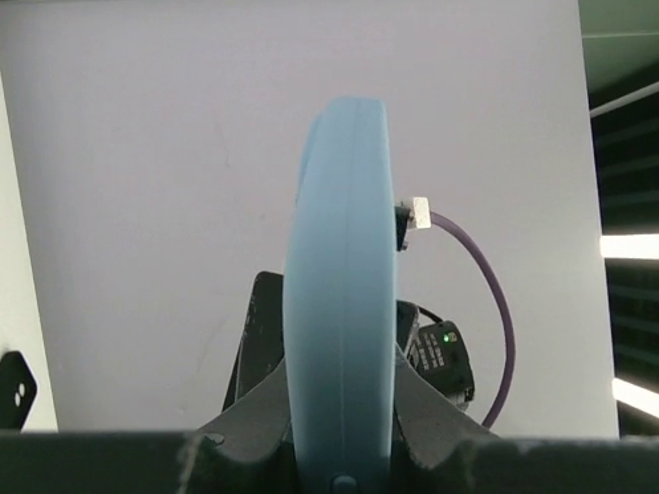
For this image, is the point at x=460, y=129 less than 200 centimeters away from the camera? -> Yes.
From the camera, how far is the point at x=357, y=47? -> The photo places the point at x=357, y=47 at a depth of 84.1 centimeters.
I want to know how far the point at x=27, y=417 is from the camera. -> From the viewpoint of this photo, the point at x=27, y=417 is 66.3 centimeters away.
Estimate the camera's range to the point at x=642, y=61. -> The point at x=642, y=61 lies at roughly 160.1 centimeters from the camera.
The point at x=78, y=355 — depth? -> Measured from the camera, the point at x=78, y=355 is 80.7 centimeters away.
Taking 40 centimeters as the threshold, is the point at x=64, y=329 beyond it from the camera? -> Yes.
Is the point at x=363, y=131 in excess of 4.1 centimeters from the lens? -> Yes.
